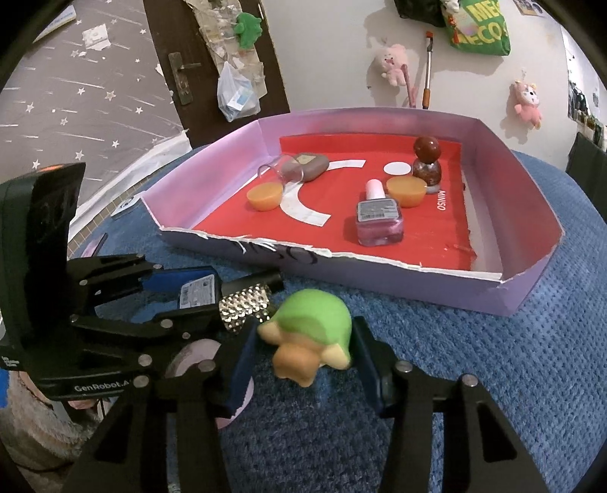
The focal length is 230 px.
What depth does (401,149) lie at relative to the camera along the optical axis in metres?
0.248

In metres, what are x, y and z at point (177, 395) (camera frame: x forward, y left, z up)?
(0.062, 0.044, -0.045)

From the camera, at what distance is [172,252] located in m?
0.222

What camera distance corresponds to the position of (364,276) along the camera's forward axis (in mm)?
124

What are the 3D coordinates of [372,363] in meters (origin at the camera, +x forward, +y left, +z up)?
(0.078, -0.025, -0.037)

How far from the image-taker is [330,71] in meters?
0.988

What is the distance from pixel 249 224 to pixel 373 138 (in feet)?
0.621

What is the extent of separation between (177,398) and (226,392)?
18 millimetres

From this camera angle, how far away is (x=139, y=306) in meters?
0.178

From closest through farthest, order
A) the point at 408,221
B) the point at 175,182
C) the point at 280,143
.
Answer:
the point at 408,221
the point at 175,182
the point at 280,143

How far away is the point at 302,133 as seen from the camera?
0.977ft

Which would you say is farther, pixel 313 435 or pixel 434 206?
pixel 434 206

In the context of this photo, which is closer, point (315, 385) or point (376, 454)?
point (376, 454)

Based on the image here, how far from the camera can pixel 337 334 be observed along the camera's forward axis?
9.8 centimetres

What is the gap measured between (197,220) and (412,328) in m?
0.246

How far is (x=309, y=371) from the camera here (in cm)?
9.3

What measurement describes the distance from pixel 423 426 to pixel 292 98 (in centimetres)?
161.1

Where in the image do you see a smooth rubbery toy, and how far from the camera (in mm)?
(314, 333), 96 mm
